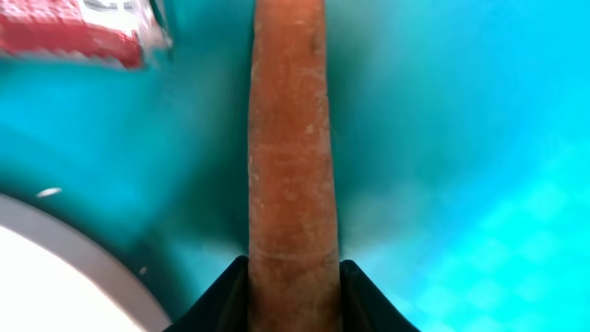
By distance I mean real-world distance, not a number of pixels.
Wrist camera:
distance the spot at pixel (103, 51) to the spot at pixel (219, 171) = 4.5cm
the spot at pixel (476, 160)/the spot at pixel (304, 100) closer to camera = the spot at pixel (304, 100)
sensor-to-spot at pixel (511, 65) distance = 8.7cm
